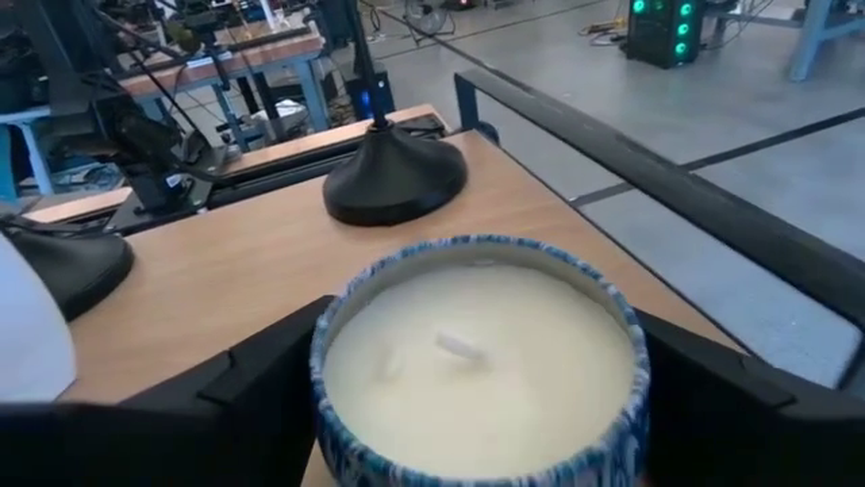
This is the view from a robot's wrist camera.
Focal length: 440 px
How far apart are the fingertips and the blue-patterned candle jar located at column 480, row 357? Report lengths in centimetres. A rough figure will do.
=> 3 cm
